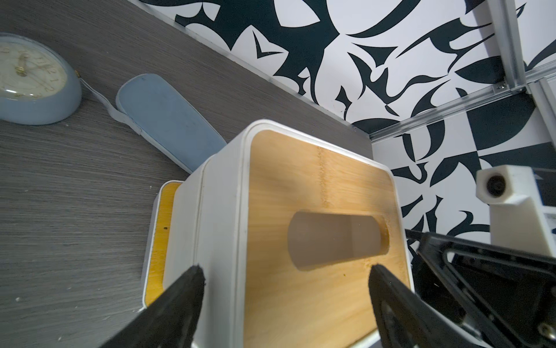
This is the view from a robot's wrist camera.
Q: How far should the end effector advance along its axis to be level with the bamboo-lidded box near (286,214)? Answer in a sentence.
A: The forward distance from the fingertips along the tool axis to the bamboo-lidded box near (286,214) is 21 mm.
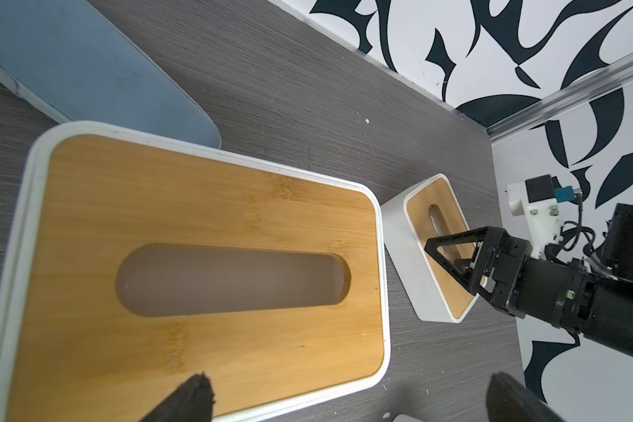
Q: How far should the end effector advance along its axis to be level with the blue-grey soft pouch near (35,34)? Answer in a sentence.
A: The forward distance from the fingertips along the tool axis to the blue-grey soft pouch near (35,34) is 177 mm.
